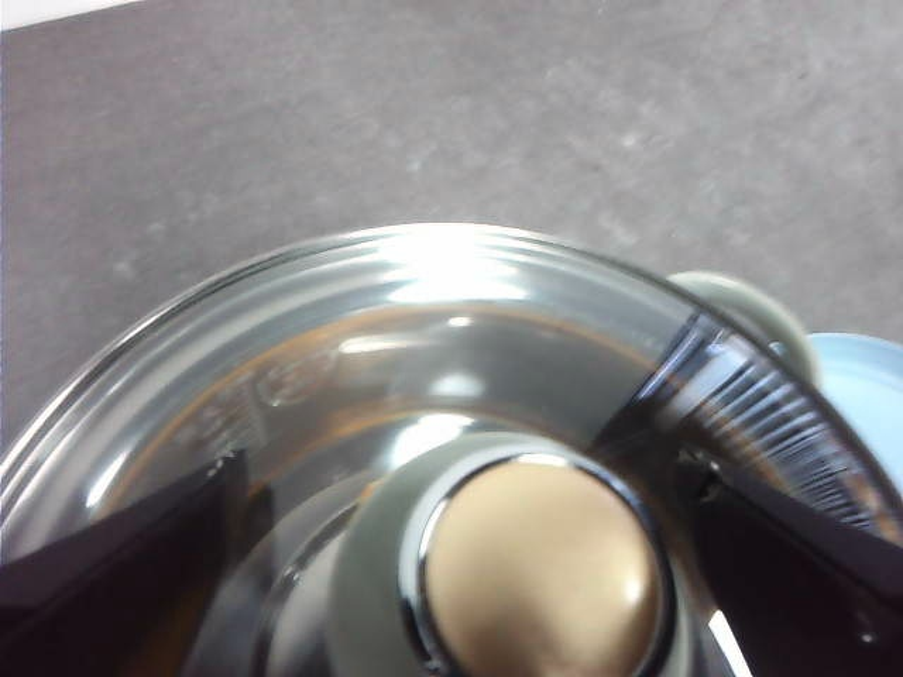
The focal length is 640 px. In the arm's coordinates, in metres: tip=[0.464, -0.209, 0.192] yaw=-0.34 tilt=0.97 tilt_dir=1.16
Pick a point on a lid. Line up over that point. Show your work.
Lid: pixel (343, 356)
Spot straight below the gripper: (461, 468)
Error right in the picture ≈ -0.033 m
Error up in the picture ≈ 0.056 m
Picture right, in the arm's axes = (cos(yaw), sin(yaw)) = (cos(-0.34), sin(-0.34)) = (0.943, -0.333)
Picture up, in the arm's axes = (-sin(yaw), cos(yaw)) = (0.333, 0.943)
Move = error right × picture right + error up × picture up = -0.033 × (0.943, -0.333) + 0.056 × (0.333, 0.943) = (-0.012, 0.064) m
Target = tip + move = (0.464, -0.209) + (-0.012, 0.064) = (0.452, -0.145) m
Distance to move = √((-0.012)² + 0.064²) = 0.065 m
Already lined up (within 0.02 m)? 0.065 ≥ 0.02, so no
